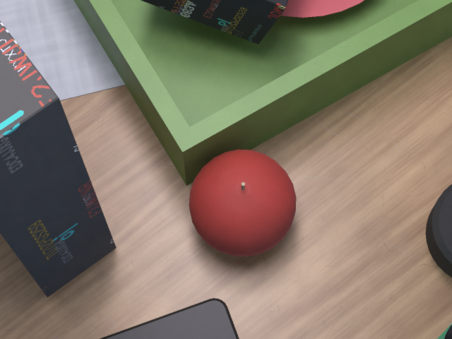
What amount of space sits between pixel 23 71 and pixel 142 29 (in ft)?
1.07

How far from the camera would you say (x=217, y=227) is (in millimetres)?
766

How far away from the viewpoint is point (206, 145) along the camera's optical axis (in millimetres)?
777

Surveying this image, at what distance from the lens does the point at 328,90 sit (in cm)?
81.8

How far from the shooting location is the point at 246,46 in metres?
0.86

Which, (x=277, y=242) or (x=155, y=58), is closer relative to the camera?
(x=277, y=242)

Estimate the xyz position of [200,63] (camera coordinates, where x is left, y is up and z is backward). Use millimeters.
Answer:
(19, 78, -859)

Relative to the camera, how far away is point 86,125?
33.39 inches

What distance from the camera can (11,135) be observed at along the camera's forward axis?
1.785 feet

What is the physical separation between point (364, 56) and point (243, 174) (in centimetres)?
12.0

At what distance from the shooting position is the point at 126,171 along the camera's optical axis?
837mm

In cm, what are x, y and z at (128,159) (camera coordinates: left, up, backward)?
(7.0, 0.7, -84.0)

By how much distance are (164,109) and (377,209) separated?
17.3cm

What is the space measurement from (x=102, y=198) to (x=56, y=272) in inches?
3.10

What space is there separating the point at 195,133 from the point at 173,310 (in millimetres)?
129

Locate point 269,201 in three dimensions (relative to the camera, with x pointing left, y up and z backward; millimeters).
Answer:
(-29, -21, -763)

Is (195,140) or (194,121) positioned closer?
(195,140)

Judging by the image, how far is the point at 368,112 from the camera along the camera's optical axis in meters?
0.85

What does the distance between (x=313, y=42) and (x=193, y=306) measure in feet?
0.71

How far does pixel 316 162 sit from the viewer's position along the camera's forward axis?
0.84 m
